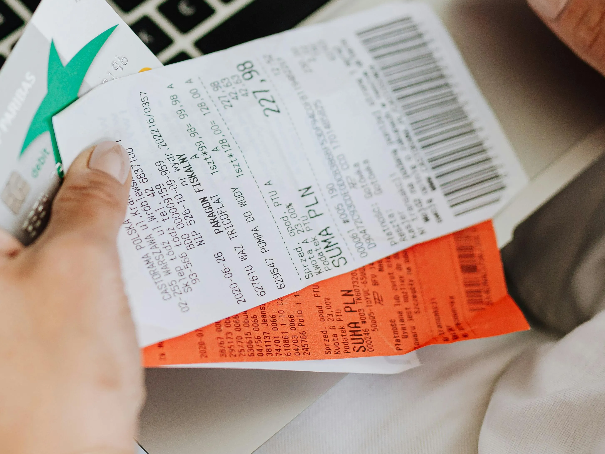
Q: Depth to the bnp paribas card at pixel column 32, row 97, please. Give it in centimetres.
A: 34.0
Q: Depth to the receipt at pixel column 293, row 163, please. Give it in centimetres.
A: 39.5
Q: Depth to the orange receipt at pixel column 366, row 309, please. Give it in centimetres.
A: 39.5
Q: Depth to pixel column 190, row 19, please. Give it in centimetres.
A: 44.7
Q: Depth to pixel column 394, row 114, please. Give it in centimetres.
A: 42.5
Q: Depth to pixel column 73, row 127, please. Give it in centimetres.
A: 35.5
